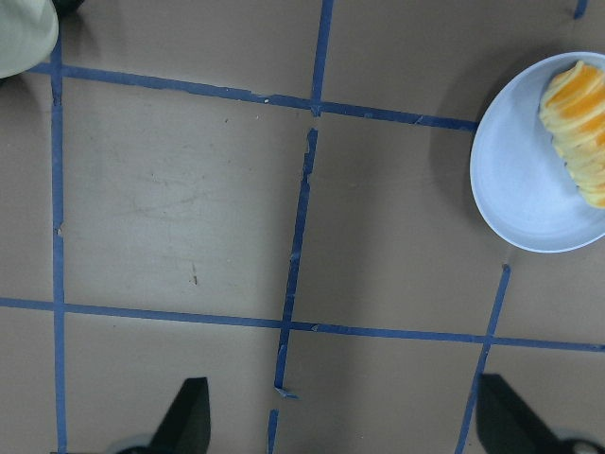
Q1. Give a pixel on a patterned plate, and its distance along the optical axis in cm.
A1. I don't see any patterned plate in this image.

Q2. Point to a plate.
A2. <521, 198>

